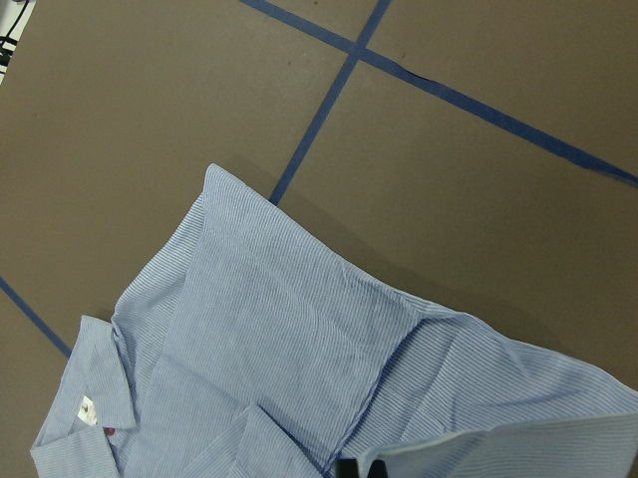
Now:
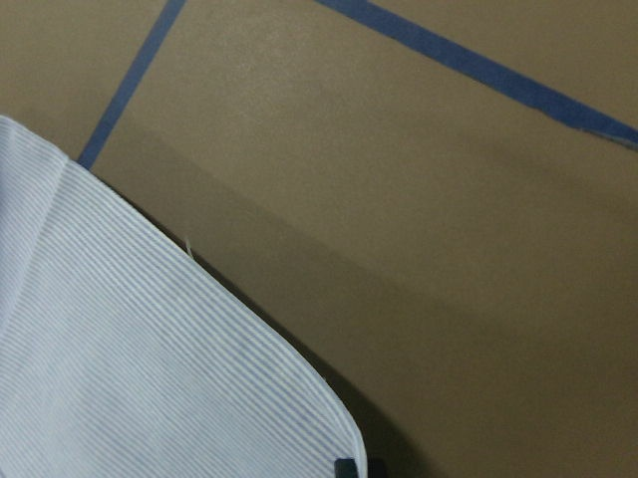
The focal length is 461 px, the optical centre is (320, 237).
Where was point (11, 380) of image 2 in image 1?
[238, 326]
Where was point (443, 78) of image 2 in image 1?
[508, 139]
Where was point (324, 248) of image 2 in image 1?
[438, 240]
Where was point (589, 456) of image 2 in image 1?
[598, 350]
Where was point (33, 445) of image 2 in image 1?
[257, 363]
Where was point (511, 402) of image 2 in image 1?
[553, 323]
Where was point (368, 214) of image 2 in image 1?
[465, 220]
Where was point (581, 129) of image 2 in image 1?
[590, 169]
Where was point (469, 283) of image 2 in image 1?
[527, 258]
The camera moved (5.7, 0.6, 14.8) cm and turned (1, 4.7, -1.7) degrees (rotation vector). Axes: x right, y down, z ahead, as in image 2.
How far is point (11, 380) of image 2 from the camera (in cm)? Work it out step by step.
In image 1: (238, 326)
Lens distortion: small
Corrected for the turn = (238, 326) rotated by (-1, -4.7, 1.7) degrees = (195, 333)
Disparity in x = 195 - 11 = 184 px
Pixels from centre = 195 - 320 = -125 px
Depth = (focal length * move right - pixels from centre * move ahead) / disparity = (461 * 5.7 - (-125) * 14.8) / 184 = (2627.7 - (-1850)) / 184 = 4477.7 / 184 = 24.3 cm
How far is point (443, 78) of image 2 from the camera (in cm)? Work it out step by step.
In image 1: (508, 139)
Lens distortion: small
Corrected for the turn = (508, 139) rotated by (-1, -4.7, 1.7) degrees = (467, 155)
Disparity in y = 155 - 78 = 77 px
Pixels from centre = 155 - 237 = -82 px
Depth = (focal length * move down - pixels from centre * move ahead) / disparity = (461 * 0.6 - (-82) * 14.8) / 77 = (276.6 - (-1213.6)) / 77 = 1490.2 / 77 = 19.4 cm
